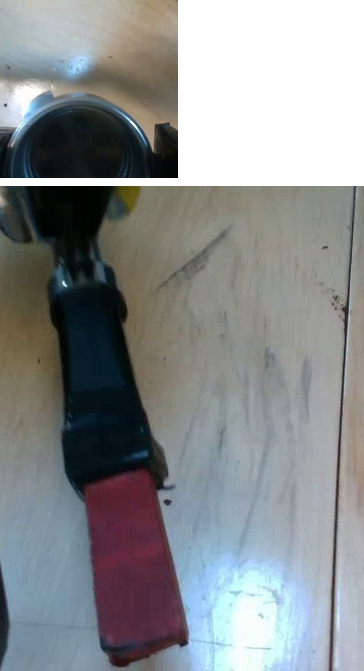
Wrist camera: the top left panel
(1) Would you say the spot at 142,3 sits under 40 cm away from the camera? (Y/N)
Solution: Y
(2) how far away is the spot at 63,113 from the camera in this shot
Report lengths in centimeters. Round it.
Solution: The camera is 12 cm from the spot at 63,113.
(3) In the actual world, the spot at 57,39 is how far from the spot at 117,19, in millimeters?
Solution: Around 59 mm.
